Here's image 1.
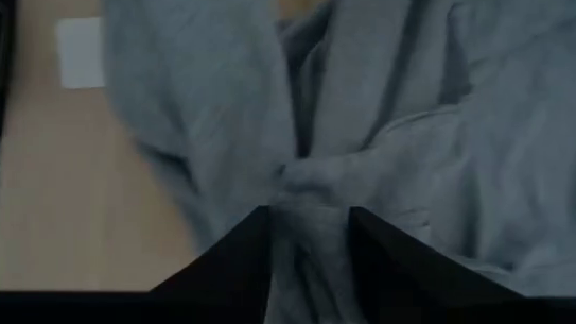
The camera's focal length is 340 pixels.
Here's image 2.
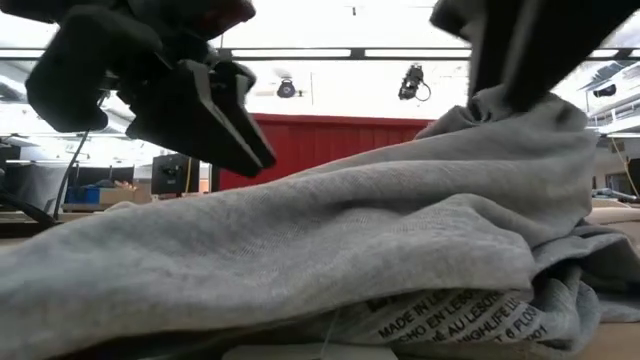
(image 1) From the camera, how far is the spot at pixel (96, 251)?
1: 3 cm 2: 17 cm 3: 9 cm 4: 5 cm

2

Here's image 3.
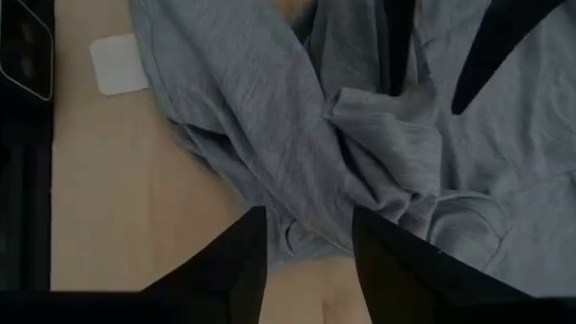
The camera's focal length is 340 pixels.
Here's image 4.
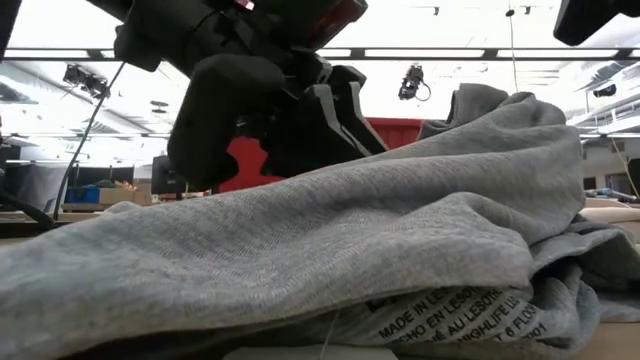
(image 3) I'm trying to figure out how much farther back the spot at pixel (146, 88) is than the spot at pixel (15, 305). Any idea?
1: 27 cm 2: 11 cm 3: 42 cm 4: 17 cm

4

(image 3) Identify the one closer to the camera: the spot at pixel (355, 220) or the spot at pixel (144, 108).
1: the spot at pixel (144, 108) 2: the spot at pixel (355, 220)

2

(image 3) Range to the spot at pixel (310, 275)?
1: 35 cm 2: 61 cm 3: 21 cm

3

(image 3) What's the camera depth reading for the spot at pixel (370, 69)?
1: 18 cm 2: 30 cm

1

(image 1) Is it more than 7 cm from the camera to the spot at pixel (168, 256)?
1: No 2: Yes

2

